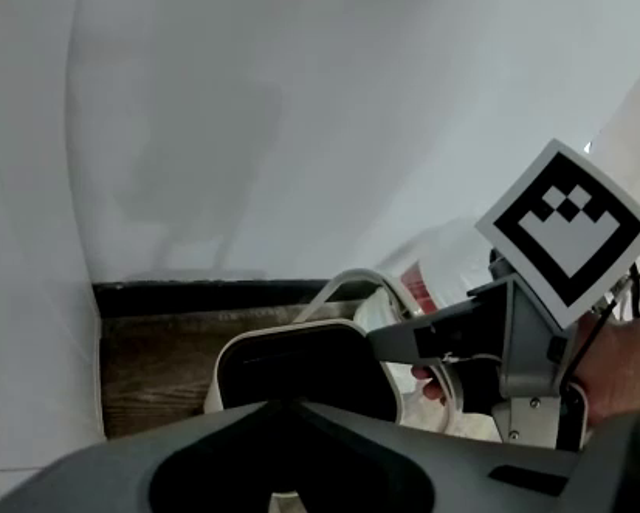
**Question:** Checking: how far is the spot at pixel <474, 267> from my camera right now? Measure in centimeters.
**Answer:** 43.1 cm.

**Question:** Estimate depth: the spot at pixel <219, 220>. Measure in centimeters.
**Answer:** 29.6 cm.

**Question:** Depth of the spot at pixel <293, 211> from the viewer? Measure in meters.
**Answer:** 0.346 m.

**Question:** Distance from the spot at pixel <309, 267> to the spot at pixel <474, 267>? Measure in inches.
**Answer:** 13.0 in.

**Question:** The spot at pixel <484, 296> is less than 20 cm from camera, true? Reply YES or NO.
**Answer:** YES.

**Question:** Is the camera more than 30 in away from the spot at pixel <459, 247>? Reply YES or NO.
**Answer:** NO.

